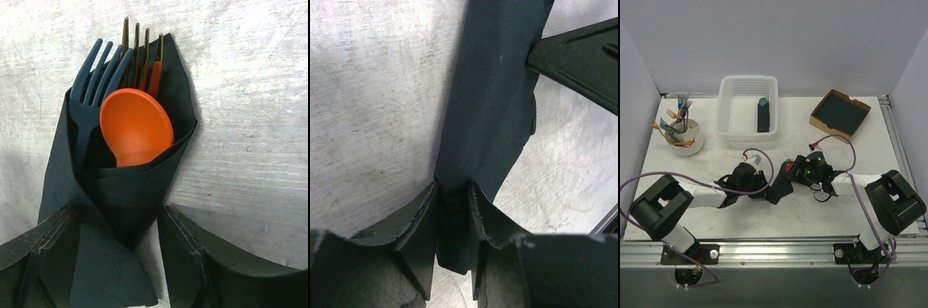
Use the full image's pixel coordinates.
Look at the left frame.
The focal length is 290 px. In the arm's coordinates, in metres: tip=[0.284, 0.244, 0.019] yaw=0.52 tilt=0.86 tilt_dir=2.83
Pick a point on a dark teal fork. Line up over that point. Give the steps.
Dark teal fork: pixel (98, 72)
Going straight down, the gripper lands at: (114, 208)
Error right in the picture ≈ -0.010 m
Error up in the picture ≈ 0.068 m
Picture right, in the arm's axes = (cos(yaw), sin(yaw)) = (cos(0.52), sin(0.52)) = (0.868, 0.497)
Picture up, in the arm's axes = (-sin(yaw), cos(yaw)) = (-0.497, 0.868)
Move = error right × picture right + error up × picture up = -0.010 × (0.868, 0.497) + 0.068 × (-0.497, 0.868) = (-0.042, 0.054) m
Goal = tip + move = (0.284, 0.244) + (-0.042, 0.054) = (0.242, 0.298) m
Distance to move = √((-0.042)² + 0.054²) = 0.068 m
Lined up before moving (within 0.02 m)? 0.068 ≥ 0.02, so no
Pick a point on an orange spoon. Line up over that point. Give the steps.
Orange spoon: pixel (136, 127)
Going straight down, the gripper lands at: (114, 208)
Error right in the picture ≈ 0.012 m
Error up in the picture ≈ 0.043 m
Picture right, in the arm's axes = (cos(yaw), sin(yaw)) = (cos(0.52), sin(0.52)) = (0.868, 0.497)
Picture up, in the arm's axes = (-sin(yaw), cos(yaw)) = (-0.497, 0.868)
Move = error right × picture right + error up × picture up = 0.012 × (0.868, 0.497) + 0.043 × (-0.497, 0.868) = (-0.011, 0.043) m
Goal = tip + move = (0.284, 0.244) + (-0.011, 0.043) = (0.273, 0.287) m
Distance to move = √((-0.011)² + 0.043²) = 0.044 m
Lined up before moving (within 0.02 m)? 0.044 ≥ 0.02, so no
